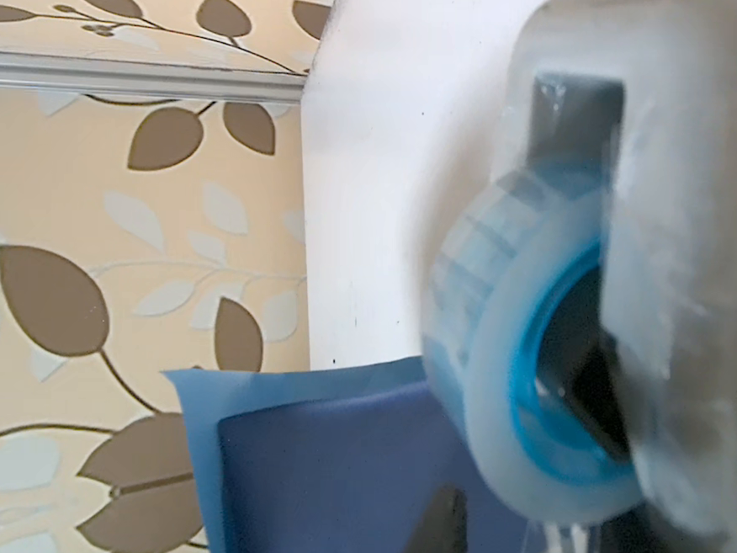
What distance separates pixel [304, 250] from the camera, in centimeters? about 86 cm
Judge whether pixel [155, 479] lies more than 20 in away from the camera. yep
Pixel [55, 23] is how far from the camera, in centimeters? about 69 cm
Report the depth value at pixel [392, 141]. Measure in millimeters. about 338 mm
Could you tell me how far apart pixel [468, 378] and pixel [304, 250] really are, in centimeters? about 80 cm
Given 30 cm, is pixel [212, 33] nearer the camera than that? nope
